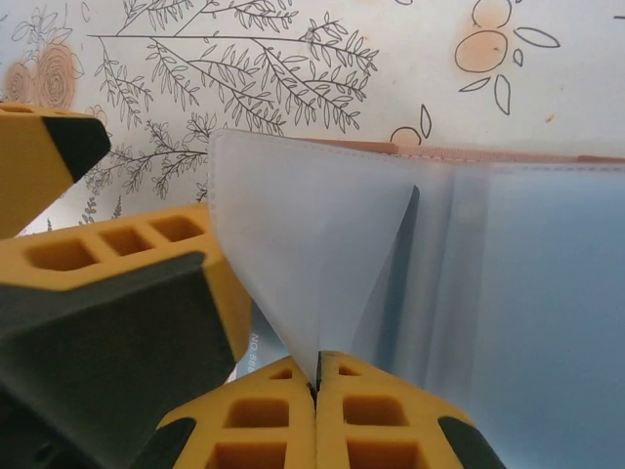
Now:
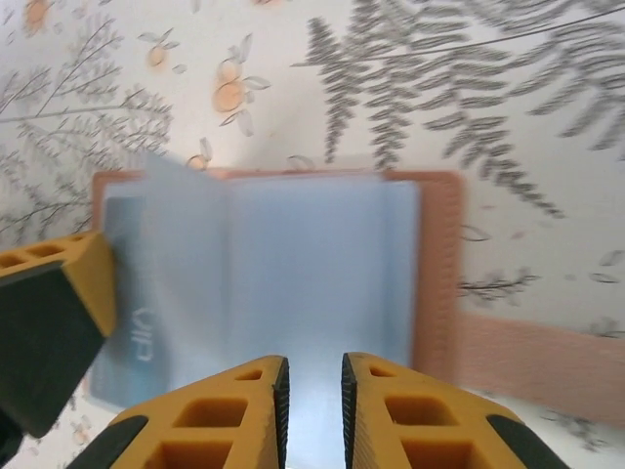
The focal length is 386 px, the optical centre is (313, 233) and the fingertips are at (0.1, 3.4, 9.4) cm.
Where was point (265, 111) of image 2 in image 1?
[541, 82]
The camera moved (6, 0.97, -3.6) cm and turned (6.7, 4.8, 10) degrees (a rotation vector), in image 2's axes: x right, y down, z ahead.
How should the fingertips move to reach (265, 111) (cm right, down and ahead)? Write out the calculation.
Same point in image 1: (541, 82)
Lens distortion: small
Corrected for the turn = (541, 82) rotated by (-6.7, -4.8, -10) degrees = (468, 106)
Disparity in x = 468 - 265 = 203 px
Pixels from centre = 468 - 313 = 155 px
Depth = (focal length × move right - pixels from centre × move ahead) / disparity = (386 × 6 - 155 × (-3.6)) / 203 = (2316 - (-558)) / 203 = 2874 / 203 = 14.2 cm
Right of the camera = (x - centre x) × depth / focal length = (265 - 313) × 14.2 / 386 = -1.8 cm
Down from the camera = (y - centre y) × depth / focal length = (111 - 233) × 14.2 / 386 = -4.5 cm
From the fingertips = (right, down, depth) - fingertips = (-1.8, -4.5, 14.2) - (0.1, 3.4, 9.4) = (-1.9, -7.9, 4.8) cm
Would closing now pinch that exact spot? no
